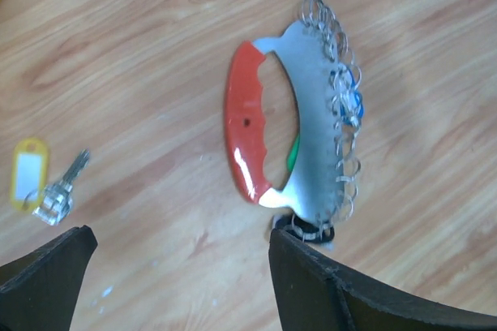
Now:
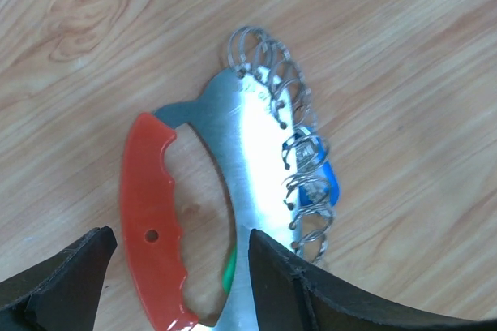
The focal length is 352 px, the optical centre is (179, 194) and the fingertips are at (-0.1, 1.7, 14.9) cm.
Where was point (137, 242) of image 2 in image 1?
[236, 126]
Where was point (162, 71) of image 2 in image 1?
[258, 17]
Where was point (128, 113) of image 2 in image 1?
[235, 41]
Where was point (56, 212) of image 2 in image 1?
[182, 101]
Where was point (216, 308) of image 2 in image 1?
[282, 183]
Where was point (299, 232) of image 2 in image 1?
[339, 132]
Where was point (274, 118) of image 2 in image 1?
[326, 55]
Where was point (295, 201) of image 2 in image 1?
[338, 110]
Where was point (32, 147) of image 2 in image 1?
[172, 54]
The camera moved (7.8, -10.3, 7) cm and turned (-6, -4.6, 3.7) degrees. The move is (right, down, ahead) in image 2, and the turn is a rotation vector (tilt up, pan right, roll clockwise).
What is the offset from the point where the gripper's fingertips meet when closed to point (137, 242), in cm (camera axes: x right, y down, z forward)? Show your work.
In image 1: (236, 126)
Lens distortion: small
With the camera's turn undone = (236, 126) rotated by (6, 4.6, -3.7) degrees = (261, 81)
Shift in y = 81 - 242 = -161 px
Pixels from centre = 81 - 194 = -113 px
Depth = (focal length * move down - pixels from centre * move ahead) / shift = (352 * (-10.3) - (-113) * 7) / (-161) = (-3625.6 - (-791)) / (-161) = -2834.6 / (-161) = 17.6 cm
Right of the camera = (x - centre x) * depth / focal length = (137 - 179) * 17.6 / 352 = -2.1 cm
Down from the camera = (y - centre y) * depth / focal length = (242 - 194) * 17.6 / 352 = 2.4 cm
Offset = (right, down, depth) - fingertips = (-2.1, 2.4, 17.6) - (-0.1, 1.7, 14.9) = (-2.0, 0.7, 2.7) cm
Between the fingers? no
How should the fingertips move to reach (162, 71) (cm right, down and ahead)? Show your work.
In image 1: (258, 17)
Lens distortion: small
With the camera's turn undone = (258, 17) rotated by (6, 4.6, -3.7) degrees = (280, -43)
Shift in x = 280 - 162 = 118 px
Pixels from centre = 280 - 179 = 101 px
Depth = (focal length * move right - pixels from centre * move ahead) / shift = (352 * 7.8 - 101 * 7) / 118 = (2745.6 - 707) / 118 = 2038.6 / 118 = 17.3 cm
Right of the camera = (x - centre x) * depth / focal length = (162 - 179) * 17.3 / 352 = -0.8 cm
Down from the camera = (y - centre y) * depth / focal length = (71 - 194) * 17.3 / 352 = -6.0 cm
Offset = (right, down, depth) - fingertips = (-0.8, -6.0, 17.3) - (-0.1, 1.7, 14.9) = (-0.7, -7.7, 2.4) cm
Between the fingers? no
